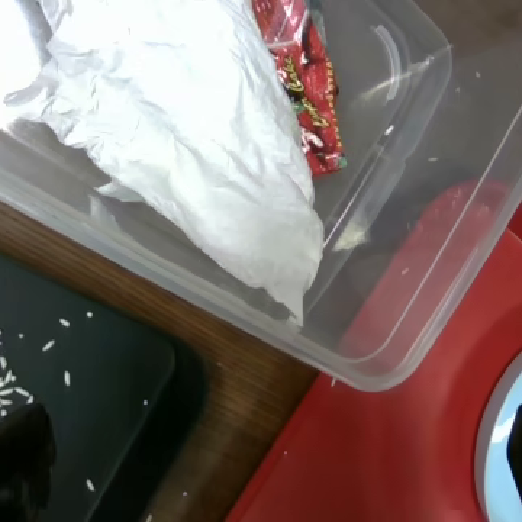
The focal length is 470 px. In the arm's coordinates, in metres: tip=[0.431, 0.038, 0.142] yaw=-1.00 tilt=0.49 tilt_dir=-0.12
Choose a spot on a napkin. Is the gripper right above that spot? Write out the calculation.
Napkin: pixel (196, 145)
Where the gripper would land: (185, 302)
Error right in the picture ≈ -0.001 m
Error up in the picture ≈ 0.072 m
Picture right, in the arm's axes = (cos(yaw), sin(yaw)) = (cos(-1.00), sin(-1.00)) = (0.540, -0.841)
Picture up, in the arm's axes = (-sin(yaw), cos(yaw)) = (0.841, 0.540)
Move = error right * picture right + error up * picture up = -0.001 * (0.540, -0.841) + 0.072 * (0.841, 0.540) = (0.060, 0.040) m
Goal = tip + move = (0.431, 0.038) + (0.060, 0.040) = (0.491, 0.078) m
Length of the move = sqrt(0.060^2 + 0.040^2) = 0.072 m
Lined up (within 0.02 m)? 0.072 >= 0.02, so no
